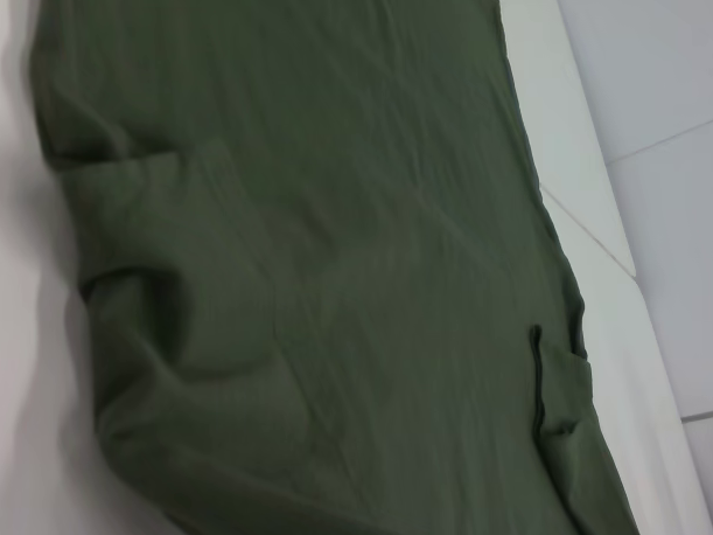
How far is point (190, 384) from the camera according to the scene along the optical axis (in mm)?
199

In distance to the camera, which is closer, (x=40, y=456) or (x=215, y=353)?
(x=40, y=456)

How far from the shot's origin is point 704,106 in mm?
989

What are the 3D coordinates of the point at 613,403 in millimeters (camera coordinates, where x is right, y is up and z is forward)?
(237, -126, 664)

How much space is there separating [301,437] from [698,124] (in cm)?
91.6

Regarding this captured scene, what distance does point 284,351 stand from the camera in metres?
0.264

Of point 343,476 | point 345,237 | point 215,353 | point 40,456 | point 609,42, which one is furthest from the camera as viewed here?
point 609,42

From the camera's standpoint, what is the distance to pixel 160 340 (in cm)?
20.1

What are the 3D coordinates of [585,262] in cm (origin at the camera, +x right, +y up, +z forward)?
(24.2, 0.6, 75.9)

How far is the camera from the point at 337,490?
0.875ft

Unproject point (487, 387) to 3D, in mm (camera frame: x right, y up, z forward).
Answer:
(77, -71, 420)

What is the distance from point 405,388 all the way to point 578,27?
3.206 feet

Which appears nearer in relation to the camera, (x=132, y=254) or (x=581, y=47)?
(x=132, y=254)

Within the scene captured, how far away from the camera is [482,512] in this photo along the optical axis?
366mm

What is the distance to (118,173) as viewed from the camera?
20.0 centimetres

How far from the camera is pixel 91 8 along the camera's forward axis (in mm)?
246

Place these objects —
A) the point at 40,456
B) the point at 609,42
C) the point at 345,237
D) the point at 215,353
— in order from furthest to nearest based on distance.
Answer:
1. the point at 609,42
2. the point at 345,237
3. the point at 215,353
4. the point at 40,456

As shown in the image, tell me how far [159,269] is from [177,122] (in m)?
0.084

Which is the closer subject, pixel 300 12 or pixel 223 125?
pixel 223 125

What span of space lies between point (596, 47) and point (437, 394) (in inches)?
36.13

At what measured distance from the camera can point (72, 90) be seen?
8.76 inches

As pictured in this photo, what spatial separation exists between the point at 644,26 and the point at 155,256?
1.062 meters

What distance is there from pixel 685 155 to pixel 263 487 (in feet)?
3.045
